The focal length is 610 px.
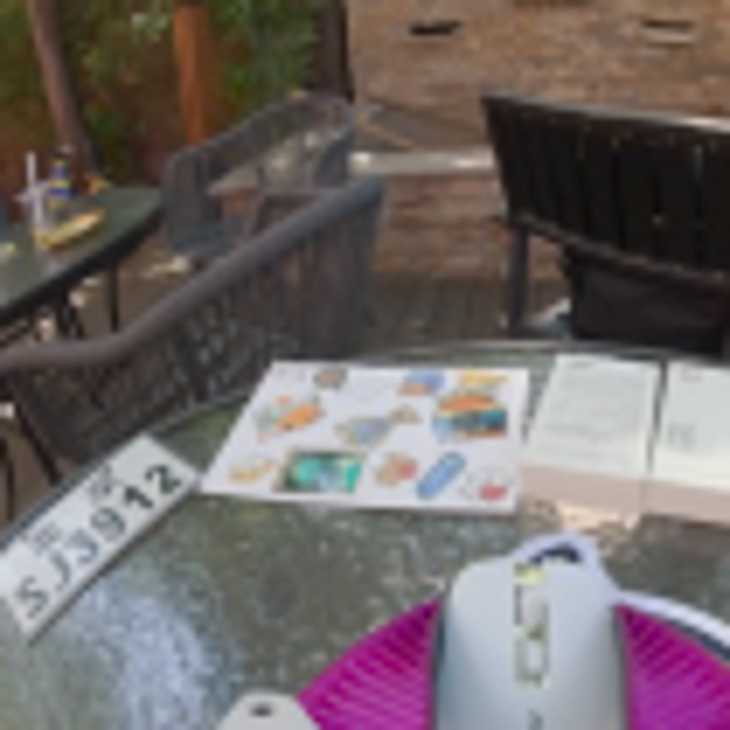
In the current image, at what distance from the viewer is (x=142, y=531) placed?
0.37m

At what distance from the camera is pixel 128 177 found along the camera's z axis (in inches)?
163.88

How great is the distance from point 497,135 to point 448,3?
304.4cm

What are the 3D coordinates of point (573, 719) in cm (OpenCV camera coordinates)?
(4.2, 8.0, 11.4)

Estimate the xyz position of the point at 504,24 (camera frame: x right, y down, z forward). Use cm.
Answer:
(74.1, -213.0, 329.7)

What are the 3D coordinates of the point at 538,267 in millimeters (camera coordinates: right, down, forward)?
(634, -367, 2176)

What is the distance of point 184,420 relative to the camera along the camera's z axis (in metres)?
0.47

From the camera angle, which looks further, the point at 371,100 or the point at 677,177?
the point at 371,100

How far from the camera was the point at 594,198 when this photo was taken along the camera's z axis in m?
0.83

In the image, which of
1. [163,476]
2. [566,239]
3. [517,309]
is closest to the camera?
[163,476]

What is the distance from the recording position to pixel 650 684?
0.10m

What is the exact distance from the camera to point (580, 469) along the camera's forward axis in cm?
31.8

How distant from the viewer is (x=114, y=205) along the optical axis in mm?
1236

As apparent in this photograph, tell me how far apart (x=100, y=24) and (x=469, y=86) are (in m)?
2.65

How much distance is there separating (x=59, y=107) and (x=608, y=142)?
421.7 cm

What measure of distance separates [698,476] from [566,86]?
3745 millimetres

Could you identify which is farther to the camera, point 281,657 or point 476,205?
point 476,205

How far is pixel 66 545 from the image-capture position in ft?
1.21

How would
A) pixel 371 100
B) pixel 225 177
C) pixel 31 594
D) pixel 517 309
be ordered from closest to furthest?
1. pixel 31 594
2. pixel 517 309
3. pixel 225 177
4. pixel 371 100

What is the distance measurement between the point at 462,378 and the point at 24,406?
0.72 m

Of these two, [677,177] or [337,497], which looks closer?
[337,497]

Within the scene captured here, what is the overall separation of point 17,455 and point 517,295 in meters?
1.74

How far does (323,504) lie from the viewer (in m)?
0.37
